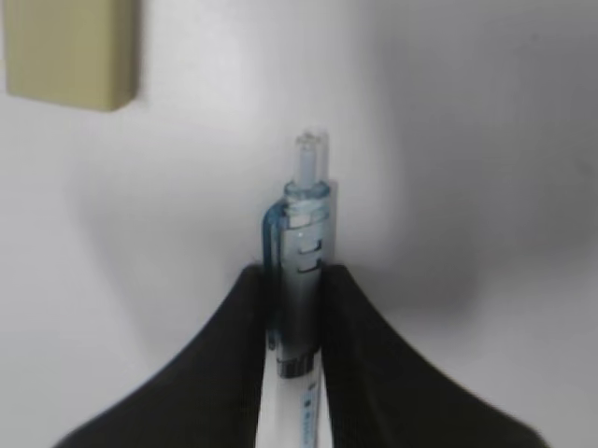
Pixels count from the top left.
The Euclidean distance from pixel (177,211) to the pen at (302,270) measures 3 cm.
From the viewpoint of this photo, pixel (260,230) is 11 cm away.
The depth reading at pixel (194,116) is 10 cm.
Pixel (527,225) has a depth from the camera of 11 cm.
